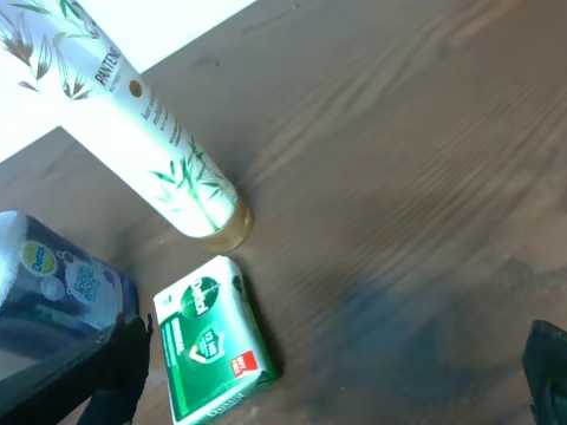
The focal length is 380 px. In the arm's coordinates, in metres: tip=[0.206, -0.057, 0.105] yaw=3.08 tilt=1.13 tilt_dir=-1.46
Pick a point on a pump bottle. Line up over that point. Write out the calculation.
Pump bottle: pixel (43, 283)
Where the gripper would land: below the picture
Gap right in the picture: about -0.182 m
Gap up in the picture: about 0.066 m
Picture right, in the arm's axes = (cos(yaw), sin(yaw)) = (cos(3.08), sin(3.08)) = (-0.998, 0.062)
Picture up, in the arm's axes = (-sin(yaw), cos(yaw)) = (-0.062, -0.998)
Move = gap right * picture right + gap up * picture up = -0.182 * (-0.998, 0.062) + 0.066 * (-0.062, -0.998) = (0.178, -0.077) m
Goal = tip + move = (0.206, -0.057) + (0.178, -0.077) = (0.384, -0.134) m
Distance to move = sqrt(0.178^2 + (-0.077)^2) = 0.194 m
Lined up to begin with (within 0.02 m)? 0.194 >= 0.02, so no
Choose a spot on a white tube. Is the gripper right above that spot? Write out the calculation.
White tube: pixel (137, 118)
Where the gripper would land: below the picture
Gap right in the picture: about -0.113 m
Gap up in the picture: about 0.135 m
Picture right, in the arm's axes = (cos(yaw), sin(yaw)) = (cos(3.08), sin(3.08)) = (-0.998, 0.062)
Picture up, in the arm's axes = (-sin(yaw), cos(yaw)) = (-0.062, -0.998)
Move = gap right * picture right + gap up * picture up = -0.113 * (-0.998, 0.062) + 0.135 * (-0.062, -0.998) = (0.104, -0.142) m
Goal = tip + move = (0.206, -0.057) + (0.104, -0.142) = (0.310, -0.199) m
Distance to move = sqrt(0.104^2 + (-0.142)^2) = 0.176 m
Lined up (within 0.02 m)? 0.176 >= 0.02, so no
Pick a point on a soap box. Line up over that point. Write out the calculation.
Soap box: pixel (209, 337)
Where the gripper would land: below the picture
Gap right in the picture: about -0.107 m
Gap up in the picture: about 0.046 m
Picture right, in the arm's axes = (cos(yaw), sin(yaw)) = (cos(3.08), sin(3.08)) = (-0.998, 0.062)
Picture up, in the arm's axes = (-sin(yaw), cos(yaw)) = (-0.062, -0.998)
Move = gap right * picture right + gap up * picture up = -0.107 * (-0.998, 0.062) + 0.046 * (-0.062, -0.998) = (0.104, -0.053) m
Goal = tip + move = (0.206, -0.057) + (0.104, -0.053) = (0.310, -0.110) m
Distance to move = sqrt(0.104^2 + (-0.053)^2) = 0.117 m
Lined up to begin with (within 0.02 m)? 0.117 >= 0.02, so no
